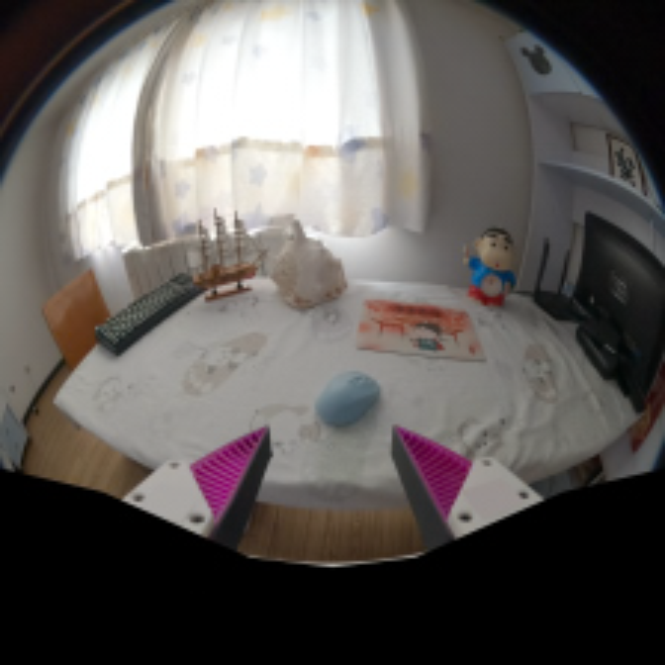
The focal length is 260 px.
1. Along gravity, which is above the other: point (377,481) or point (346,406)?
point (346,406)
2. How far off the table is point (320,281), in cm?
5.6 centimeters
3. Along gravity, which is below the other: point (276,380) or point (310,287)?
point (276,380)
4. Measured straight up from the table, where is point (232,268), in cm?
7.1 centimeters
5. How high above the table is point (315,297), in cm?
2.2 centimeters
